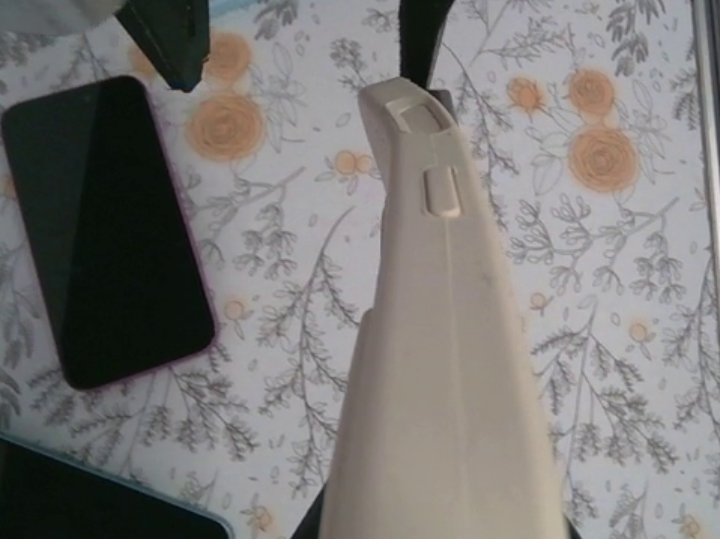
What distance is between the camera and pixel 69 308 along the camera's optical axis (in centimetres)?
31.2

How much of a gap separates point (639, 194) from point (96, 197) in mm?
278

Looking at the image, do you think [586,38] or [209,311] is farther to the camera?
[586,38]

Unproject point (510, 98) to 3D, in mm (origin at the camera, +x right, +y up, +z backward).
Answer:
(83, 95, -351)

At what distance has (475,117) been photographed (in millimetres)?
347

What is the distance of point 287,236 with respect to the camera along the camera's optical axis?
12.98 inches

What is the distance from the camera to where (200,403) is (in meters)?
0.31

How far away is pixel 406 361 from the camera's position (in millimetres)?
63

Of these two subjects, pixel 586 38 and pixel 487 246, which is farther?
pixel 586 38

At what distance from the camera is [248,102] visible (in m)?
0.34

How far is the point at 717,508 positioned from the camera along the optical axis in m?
0.31

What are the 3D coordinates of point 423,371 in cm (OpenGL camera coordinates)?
(0.6, -1.0, -6.1)

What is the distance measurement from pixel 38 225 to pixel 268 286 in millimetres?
110

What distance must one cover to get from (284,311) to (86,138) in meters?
0.13

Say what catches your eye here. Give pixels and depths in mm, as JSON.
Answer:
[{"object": "cream plastic phone case", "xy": [444, 374], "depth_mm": 61}]

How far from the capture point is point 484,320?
0.07m

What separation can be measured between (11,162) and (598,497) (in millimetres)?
323

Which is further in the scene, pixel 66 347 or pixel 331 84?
pixel 331 84
